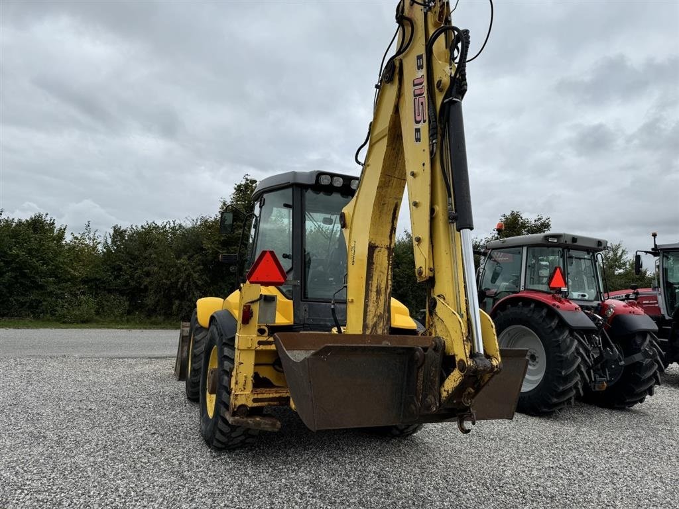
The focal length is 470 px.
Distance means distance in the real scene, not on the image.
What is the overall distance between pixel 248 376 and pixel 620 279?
3084cm

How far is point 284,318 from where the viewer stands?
150 inches

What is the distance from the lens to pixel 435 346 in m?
2.60

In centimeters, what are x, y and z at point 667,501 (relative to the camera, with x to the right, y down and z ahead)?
(231, 174, 334)

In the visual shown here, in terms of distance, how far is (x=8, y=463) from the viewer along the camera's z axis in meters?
3.26

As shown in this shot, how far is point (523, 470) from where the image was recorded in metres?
3.68

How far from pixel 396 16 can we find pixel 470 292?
2.01m

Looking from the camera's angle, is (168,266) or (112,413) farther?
(168,266)

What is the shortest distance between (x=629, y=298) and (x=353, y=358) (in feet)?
29.1

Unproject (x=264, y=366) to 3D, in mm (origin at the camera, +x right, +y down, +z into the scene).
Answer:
(-579, 860, 3645)

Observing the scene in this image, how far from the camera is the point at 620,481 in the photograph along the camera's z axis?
364 centimetres

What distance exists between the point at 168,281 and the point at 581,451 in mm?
15478

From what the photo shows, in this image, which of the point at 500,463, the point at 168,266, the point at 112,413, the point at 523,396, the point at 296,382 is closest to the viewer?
the point at 296,382

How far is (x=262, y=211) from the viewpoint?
4.66 m

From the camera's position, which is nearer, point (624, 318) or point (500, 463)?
point (500, 463)

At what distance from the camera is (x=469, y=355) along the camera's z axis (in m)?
2.52

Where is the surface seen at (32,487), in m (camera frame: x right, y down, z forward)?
(-1.89, 1.43, 2.91)

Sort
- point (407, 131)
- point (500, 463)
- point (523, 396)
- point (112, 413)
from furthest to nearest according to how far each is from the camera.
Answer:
point (523, 396) > point (112, 413) > point (500, 463) > point (407, 131)

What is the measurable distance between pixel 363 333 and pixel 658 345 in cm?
508

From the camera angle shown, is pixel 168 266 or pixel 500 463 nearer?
pixel 500 463

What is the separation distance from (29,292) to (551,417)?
57.8 ft

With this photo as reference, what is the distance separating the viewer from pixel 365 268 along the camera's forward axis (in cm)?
329

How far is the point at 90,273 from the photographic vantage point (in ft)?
59.8
